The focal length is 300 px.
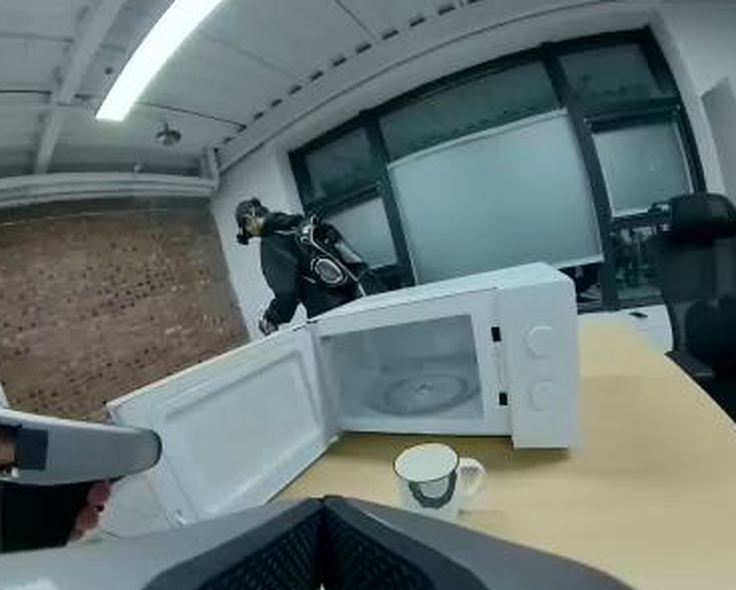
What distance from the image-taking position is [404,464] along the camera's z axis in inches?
12.40

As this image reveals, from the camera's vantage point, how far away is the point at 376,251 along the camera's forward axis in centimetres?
290.2

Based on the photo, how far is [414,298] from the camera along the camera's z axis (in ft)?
1.67

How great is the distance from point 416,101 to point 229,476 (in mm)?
2990

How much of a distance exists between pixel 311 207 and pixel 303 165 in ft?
1.49

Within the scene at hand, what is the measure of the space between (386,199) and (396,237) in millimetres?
353

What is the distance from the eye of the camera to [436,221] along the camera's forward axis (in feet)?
8.53

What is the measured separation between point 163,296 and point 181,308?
9.00 inches

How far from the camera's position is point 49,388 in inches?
60.94

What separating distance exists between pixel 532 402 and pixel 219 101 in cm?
301.0

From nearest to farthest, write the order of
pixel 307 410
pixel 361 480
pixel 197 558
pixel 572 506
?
pixel 197 558
pixel 572 506
pixel 361 480
pixel 307 410

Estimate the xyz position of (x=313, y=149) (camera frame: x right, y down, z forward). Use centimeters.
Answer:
(-51.3, -148.2, 298.1)

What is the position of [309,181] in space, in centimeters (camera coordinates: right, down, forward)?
(-57.4, -118.0, 308.0)

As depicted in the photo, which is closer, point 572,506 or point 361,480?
point 572,506

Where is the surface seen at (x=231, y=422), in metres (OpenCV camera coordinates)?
(-0.196, 0.180, 0.380)

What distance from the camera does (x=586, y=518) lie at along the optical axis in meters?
0.25

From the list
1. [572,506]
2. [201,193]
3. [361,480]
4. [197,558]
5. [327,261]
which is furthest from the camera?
[201,193]

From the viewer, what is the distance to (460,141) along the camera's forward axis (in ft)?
7.93

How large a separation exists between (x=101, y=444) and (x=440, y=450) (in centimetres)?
33.3

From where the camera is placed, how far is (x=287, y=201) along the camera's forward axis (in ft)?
9.46

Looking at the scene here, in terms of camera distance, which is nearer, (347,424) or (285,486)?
(285,486)

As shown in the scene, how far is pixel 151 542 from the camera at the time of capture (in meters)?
0.05

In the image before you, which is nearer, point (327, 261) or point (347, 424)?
point (347, 424)
